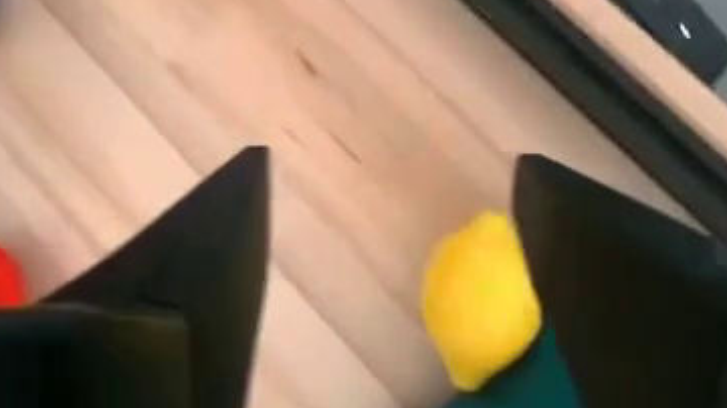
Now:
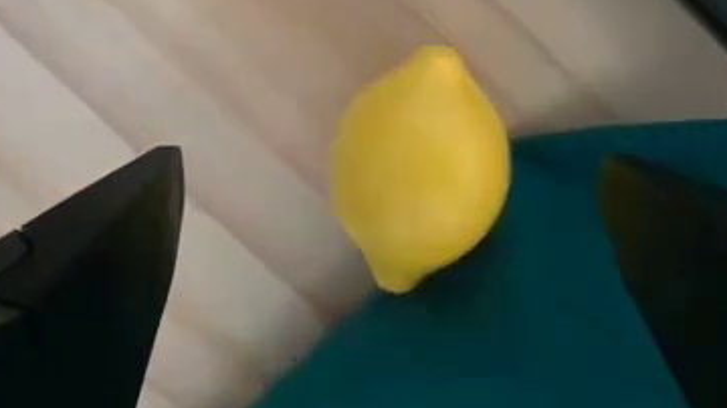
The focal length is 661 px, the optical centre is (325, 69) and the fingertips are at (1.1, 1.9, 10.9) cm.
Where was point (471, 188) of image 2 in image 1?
[517, 309]
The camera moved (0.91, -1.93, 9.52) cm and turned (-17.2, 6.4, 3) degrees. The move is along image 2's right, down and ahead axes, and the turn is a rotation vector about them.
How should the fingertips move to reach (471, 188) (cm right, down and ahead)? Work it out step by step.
Same point in image 1: (517, 309)
Lens distortion: small
With the camera's turn undone = (517, 309) rotated by (17.2, -6.4, -3) degrees = (437, 90)
Shift in y = 90 - 188 = -98 px
Pixels from centre = 90 - 69 = 21 px
Depth = (focal length × move down - pixels from centre × move ahead) / shift = (661 × (-1.93) - 21 × 9.52) / (-98) = (-1275.73 - 199.92) / (-98) = -1475.65 / (-98) = 15.1 cm
Right of the camera = (x - centre x) × depth / focal length = (471 - 325) × 15.1 / 661 = 3.3 cm
Down from the camera = (y - centre y) × depth / focal length = (188 - 69) × 15.1 / 661 = 2.7 cm
From the fingertips = (right, down, depth) - fingertips = (3.3, 2.7, 15.1) - (1.1, 1.9, 10.9) = (2.2, 0.8, 4.2) cm
Between the fingers? no
